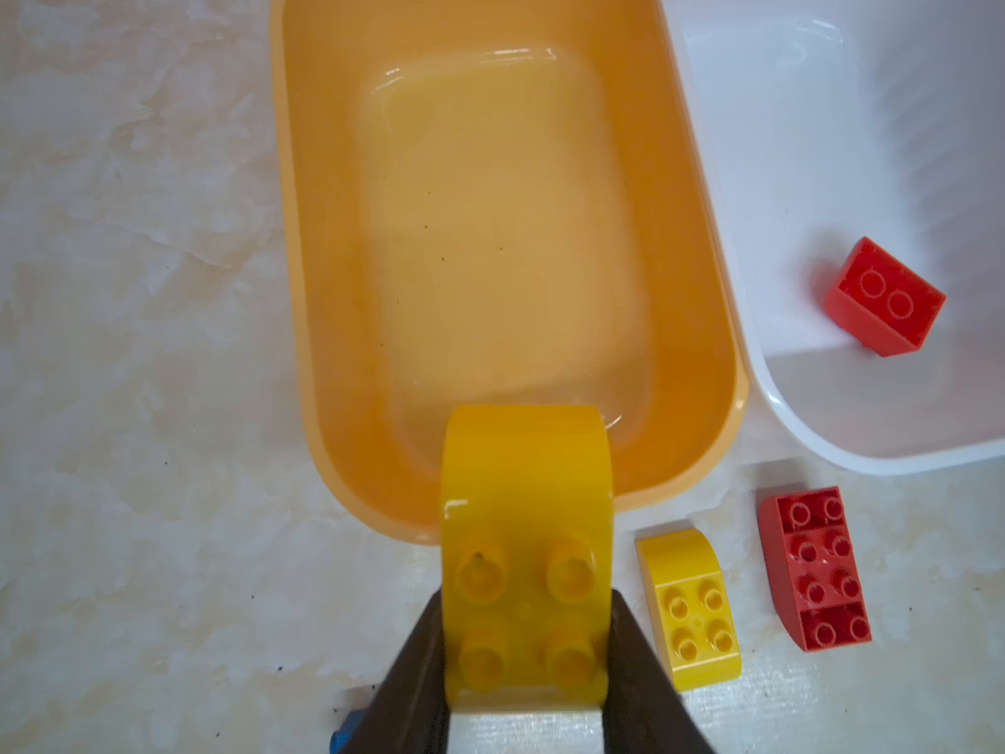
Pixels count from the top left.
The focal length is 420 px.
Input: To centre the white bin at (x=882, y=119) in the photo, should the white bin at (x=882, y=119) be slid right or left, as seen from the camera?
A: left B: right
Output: A
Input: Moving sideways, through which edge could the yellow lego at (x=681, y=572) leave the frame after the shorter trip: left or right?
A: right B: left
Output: A
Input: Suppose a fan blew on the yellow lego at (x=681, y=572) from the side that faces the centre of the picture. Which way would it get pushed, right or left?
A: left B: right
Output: B
